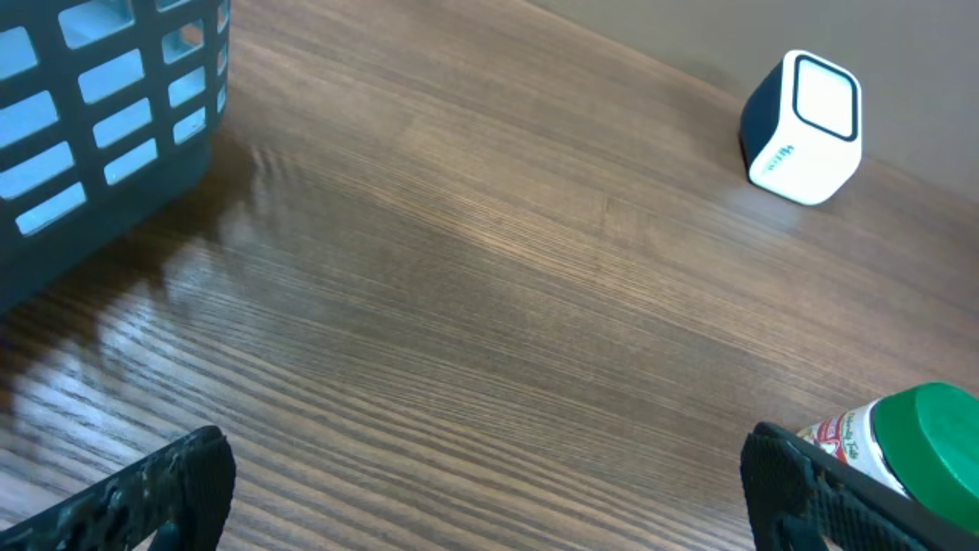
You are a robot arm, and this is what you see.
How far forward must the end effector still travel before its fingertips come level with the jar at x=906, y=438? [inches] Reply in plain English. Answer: In the pointing direction, the distance still to close between the jaws and the jar at x=906, y=438 is 3.7 in.
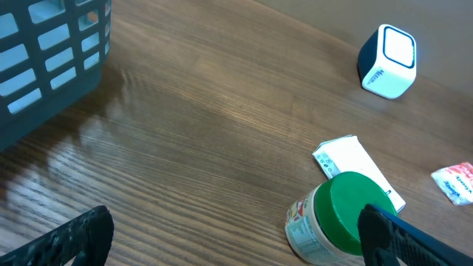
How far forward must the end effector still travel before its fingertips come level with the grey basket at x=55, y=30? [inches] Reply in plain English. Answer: In the pointing direction, the distance still to close between the jaws and the grey basket at x=55, y=30 is 4.7 in.
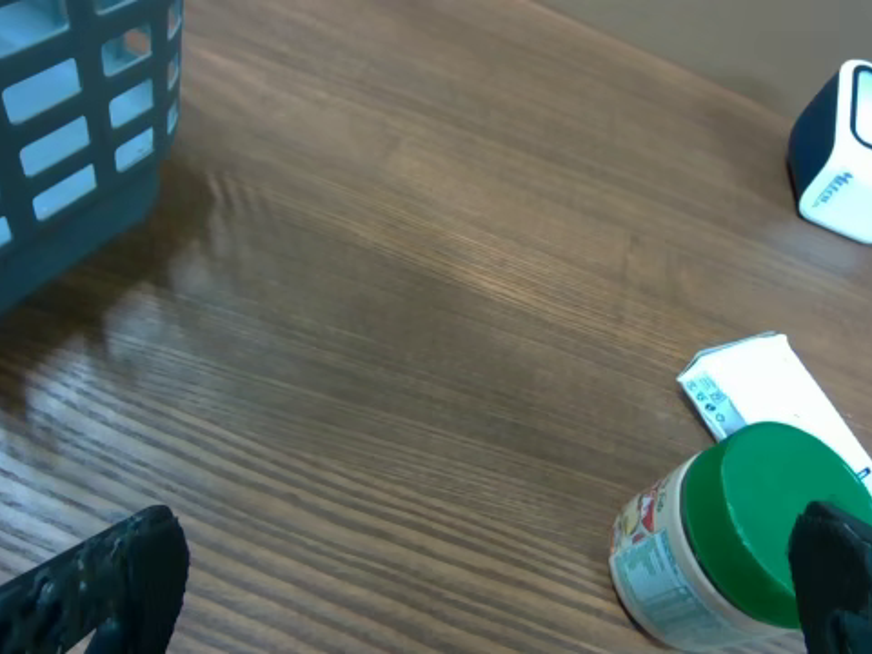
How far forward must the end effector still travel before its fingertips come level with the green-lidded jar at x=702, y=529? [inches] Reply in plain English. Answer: In the pointing direction, the distance still to close between the jaws and the green-lidded jar at x=702, y=529 is 2.9 in.
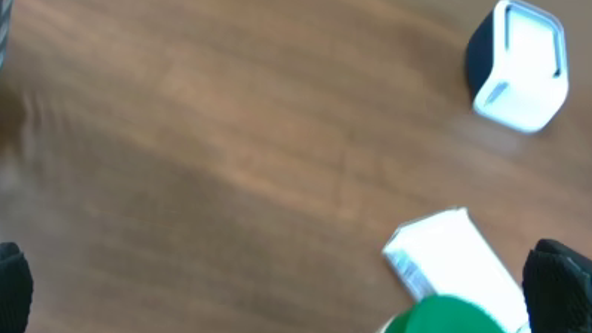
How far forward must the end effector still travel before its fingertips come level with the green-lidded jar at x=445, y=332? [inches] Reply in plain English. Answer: In the pointing direction, the distance still to close between the jaws and the green-lidded jar at x=445, y=332 is 3.1 in.
